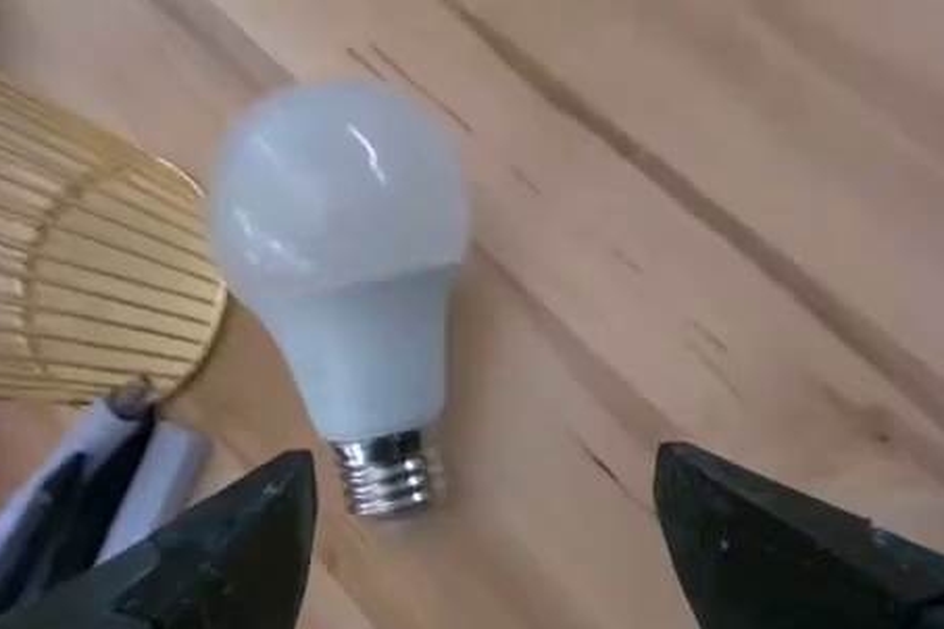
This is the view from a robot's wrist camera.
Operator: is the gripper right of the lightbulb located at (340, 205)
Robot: Yes
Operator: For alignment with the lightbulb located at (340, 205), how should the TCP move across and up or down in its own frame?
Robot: Move 0.028 meters left and 0.040 meters up.
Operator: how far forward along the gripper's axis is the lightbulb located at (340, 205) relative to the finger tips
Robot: Something like 0.039 meters.
